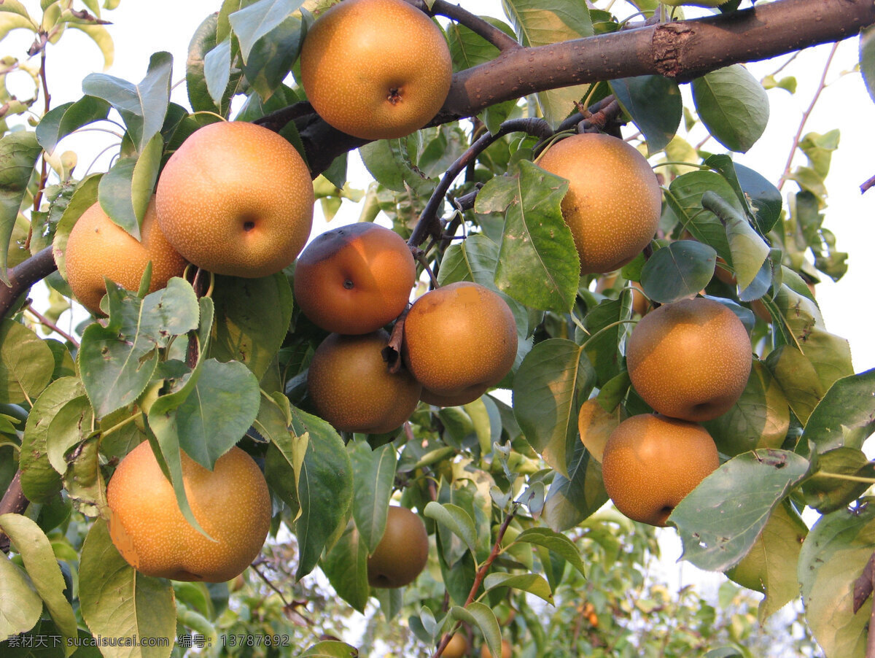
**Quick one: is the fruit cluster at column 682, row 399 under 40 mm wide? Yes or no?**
no

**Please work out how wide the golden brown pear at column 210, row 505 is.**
80 mm

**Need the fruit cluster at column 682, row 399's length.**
138 mm

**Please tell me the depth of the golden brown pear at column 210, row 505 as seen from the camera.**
549 mm

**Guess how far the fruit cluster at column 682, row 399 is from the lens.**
652 mm

